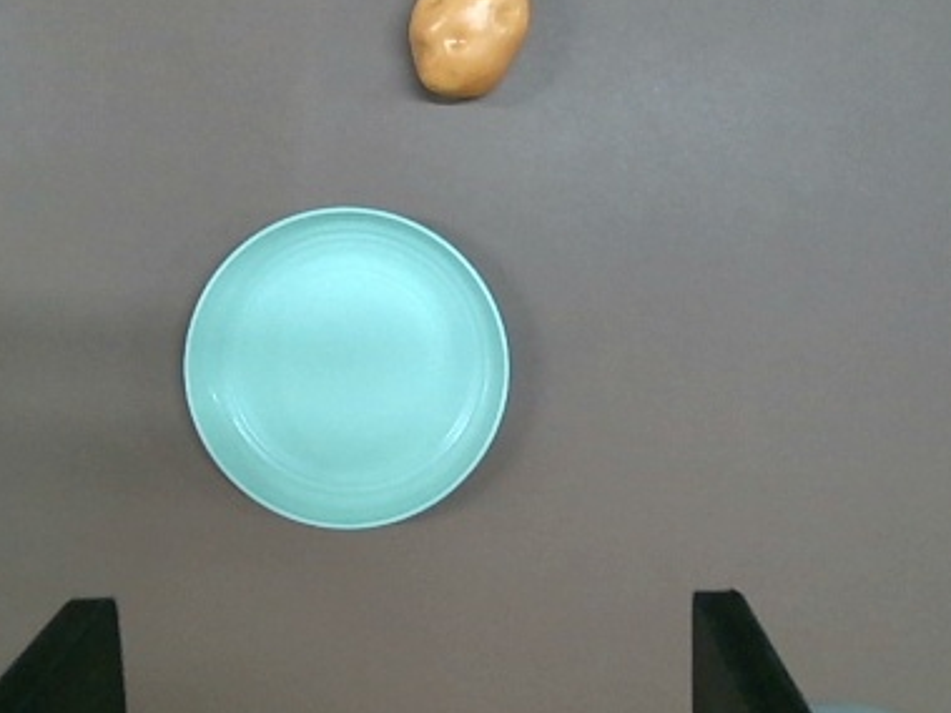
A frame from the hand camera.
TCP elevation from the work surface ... 0.457 m.
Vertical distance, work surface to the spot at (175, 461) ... 0.000 m.
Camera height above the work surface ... 0.609 m.
